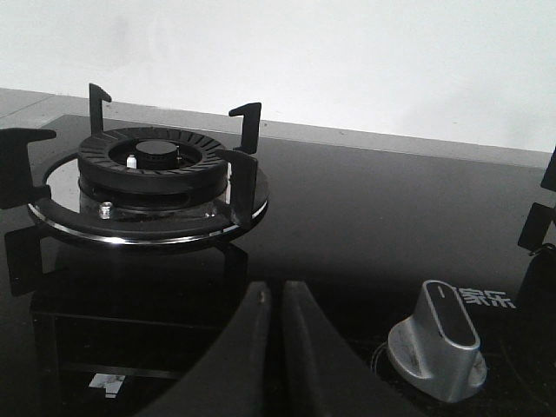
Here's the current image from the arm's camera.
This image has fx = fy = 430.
**Question:** The spot at pixel (x=211, y=80) and the silver control knob at pixel (x=439, y=343): distance? Measure in cm. Just the number.
**Answer:** 45.9

**Question:** How far off is the silver control knob at pixel (x=439, y=343) from whoever took this picture? Measure in cm. Just the number.
**Answer:** 17.7

**Question:** In this image, is the spot at pixel (x=209, y=361) over 4 centimetres away from the camera? Return a boolean.
**Answer:** True

**Question:** Looking at this photo, what's the depth of the spot at pixel (x=539, y=87)? Measure in cm. Just the number.
**Answer:** 57.1

**Question:** Estimate the camera's range to the spot at pixel (x=507, y=92). Measure in cm. Just the number.
**Answer:** 57.3

**Question:** Depth ordering question: the spot at pixel (x=547, y=362) in front of the spot at pixel (x=211, y=80) relative to the camera? Return a boolean.
**Answer:** True

**Question:** quick q: the spot at pixel (x=1, y=314) under 40 centimetres from the cam? Return a boolean.
**Answer:** True

